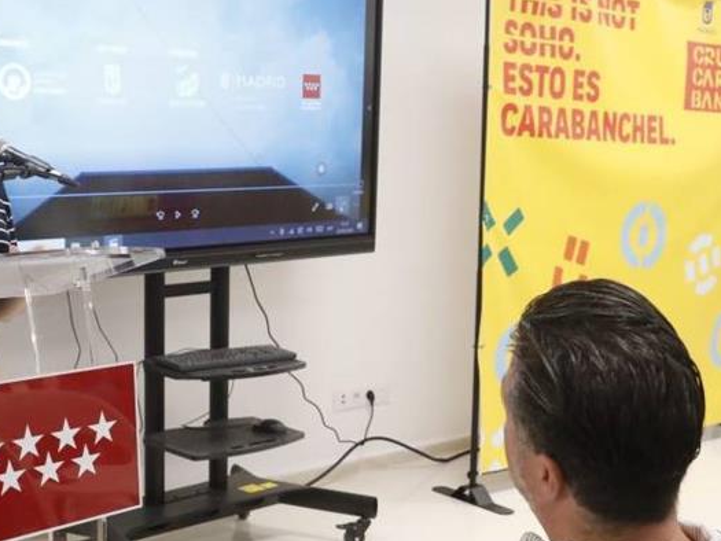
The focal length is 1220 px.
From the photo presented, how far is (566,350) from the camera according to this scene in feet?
3.80

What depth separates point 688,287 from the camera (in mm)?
5082

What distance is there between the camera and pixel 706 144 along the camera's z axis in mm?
5055

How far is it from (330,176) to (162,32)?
0.75 m

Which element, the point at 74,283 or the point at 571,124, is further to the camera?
the point at 571,124

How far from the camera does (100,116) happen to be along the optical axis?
344 centimetres

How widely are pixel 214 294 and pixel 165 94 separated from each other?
66 centimetres

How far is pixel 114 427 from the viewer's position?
1.93 m

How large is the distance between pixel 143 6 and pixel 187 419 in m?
1.45

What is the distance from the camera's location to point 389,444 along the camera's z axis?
4.82 m

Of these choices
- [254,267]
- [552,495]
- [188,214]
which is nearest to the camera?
[552,495]

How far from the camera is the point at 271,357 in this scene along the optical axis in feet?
12.3

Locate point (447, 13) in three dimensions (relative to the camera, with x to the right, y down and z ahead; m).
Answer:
(0.33, -0.98, 4.69)

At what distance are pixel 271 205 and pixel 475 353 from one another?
0.96 meters

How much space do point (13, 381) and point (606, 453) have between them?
0.99m

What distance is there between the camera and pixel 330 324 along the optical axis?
179 inches

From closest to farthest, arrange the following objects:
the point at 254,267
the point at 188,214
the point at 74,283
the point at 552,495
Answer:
the point at 552,495, the point at 74,283, the point at 188,214, the point at 254,267

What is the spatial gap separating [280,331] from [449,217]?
34.9 inches

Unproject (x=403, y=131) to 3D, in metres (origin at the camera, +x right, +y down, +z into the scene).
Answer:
(0.16, -0.52, 4.63)

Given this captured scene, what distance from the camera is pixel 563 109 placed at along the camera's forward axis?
14.6 ft

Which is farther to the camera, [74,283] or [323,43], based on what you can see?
[323,43]

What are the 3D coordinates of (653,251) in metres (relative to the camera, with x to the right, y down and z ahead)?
(1.19, -0.08, 4.90)

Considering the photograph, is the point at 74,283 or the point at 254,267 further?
the point at 254,267
